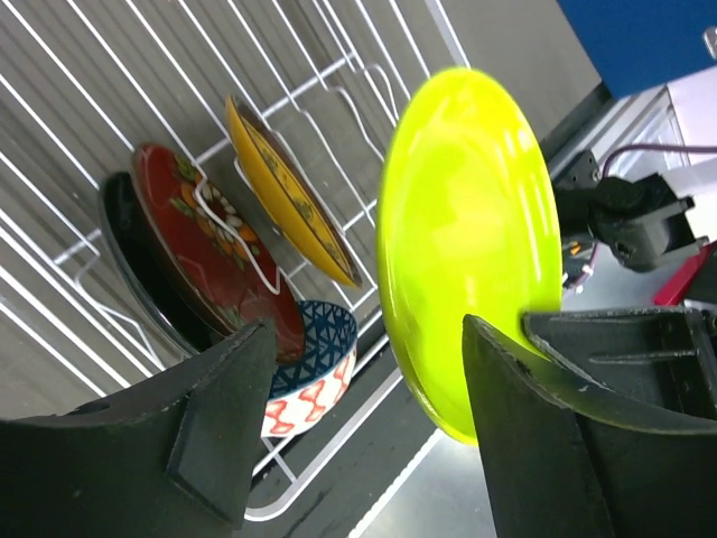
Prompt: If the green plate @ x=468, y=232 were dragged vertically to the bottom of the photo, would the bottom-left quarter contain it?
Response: No.

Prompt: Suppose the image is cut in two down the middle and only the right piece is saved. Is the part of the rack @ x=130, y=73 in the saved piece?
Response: No.

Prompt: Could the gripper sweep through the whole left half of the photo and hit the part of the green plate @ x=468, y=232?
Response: No.

